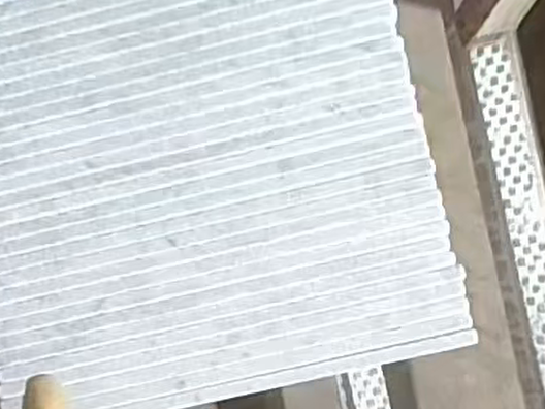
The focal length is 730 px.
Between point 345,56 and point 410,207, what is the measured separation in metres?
0.10

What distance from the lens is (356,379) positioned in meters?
0.74

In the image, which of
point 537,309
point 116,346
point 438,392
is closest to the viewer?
point 116,346

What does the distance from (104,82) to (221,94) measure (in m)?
0.07

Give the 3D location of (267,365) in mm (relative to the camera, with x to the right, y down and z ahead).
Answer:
(-3, 101, 453)

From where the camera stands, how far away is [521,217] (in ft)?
2.54

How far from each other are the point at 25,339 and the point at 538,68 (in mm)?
757

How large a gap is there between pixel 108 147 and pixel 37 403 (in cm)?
16.7

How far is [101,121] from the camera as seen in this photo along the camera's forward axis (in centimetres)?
46.7

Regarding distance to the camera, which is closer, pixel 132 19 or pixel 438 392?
pixel 132 19

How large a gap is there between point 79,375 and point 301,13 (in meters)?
0.27

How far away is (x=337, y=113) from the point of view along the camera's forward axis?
471mm

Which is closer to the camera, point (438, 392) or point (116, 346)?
point (116, 346)

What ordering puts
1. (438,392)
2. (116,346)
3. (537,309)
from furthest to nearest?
(438,392) > (537,309) > (116,346)

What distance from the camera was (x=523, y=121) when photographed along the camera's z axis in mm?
776

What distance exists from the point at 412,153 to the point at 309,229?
0.257ft

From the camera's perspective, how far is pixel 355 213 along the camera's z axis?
464 mm

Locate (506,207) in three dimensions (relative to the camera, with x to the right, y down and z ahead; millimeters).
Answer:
(234, 6, 777)

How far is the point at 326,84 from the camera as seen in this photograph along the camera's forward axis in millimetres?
474

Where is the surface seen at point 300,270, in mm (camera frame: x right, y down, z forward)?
(17, 42, 460)

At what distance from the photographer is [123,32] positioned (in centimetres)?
46.8

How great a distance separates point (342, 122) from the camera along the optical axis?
1.545ft
